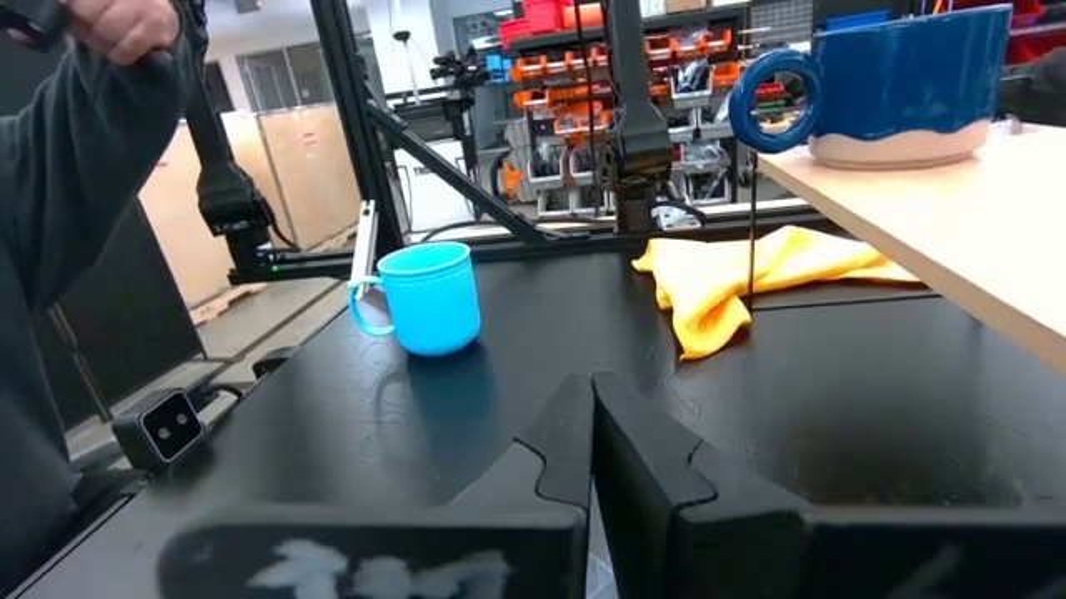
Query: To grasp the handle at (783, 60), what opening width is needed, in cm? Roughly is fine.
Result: About 6 cm across.
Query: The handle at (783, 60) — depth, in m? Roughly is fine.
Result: It's roughly 0.36 m from the lens.
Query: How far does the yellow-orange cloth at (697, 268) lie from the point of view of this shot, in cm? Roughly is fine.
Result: The camera is 56 cm from the yellow-orange cloth at (697, 268).
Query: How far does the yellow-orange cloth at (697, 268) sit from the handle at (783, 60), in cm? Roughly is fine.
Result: About 24 cm, straight-line.
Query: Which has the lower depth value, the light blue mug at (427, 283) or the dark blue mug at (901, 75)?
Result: The dark blue mug is closer.
